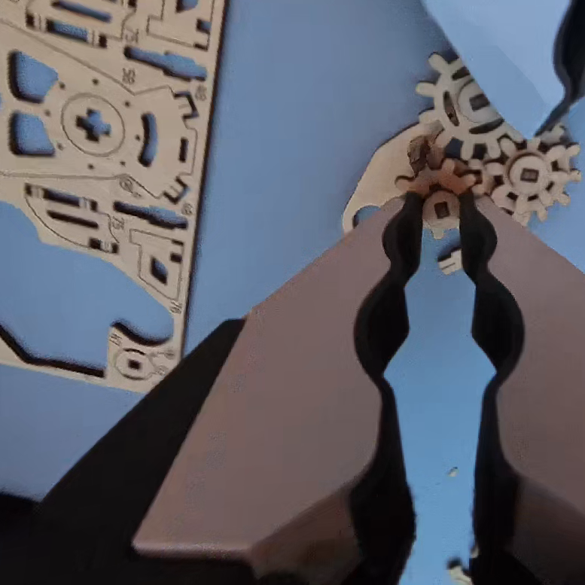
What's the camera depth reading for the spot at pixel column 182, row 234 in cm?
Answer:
17.7 cm
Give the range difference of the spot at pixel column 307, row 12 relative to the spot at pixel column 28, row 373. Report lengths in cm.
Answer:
-7.1 cm
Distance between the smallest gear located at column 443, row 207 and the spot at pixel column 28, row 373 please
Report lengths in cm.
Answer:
13.8 cm
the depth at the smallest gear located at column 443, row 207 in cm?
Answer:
15.5 cm
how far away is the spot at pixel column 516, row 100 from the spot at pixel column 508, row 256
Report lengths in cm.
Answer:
3.5 cm
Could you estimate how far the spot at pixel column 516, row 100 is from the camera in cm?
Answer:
11.4 cm
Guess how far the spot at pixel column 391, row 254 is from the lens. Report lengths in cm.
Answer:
11.3 cm
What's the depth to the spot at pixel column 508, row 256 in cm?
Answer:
10.4 cm
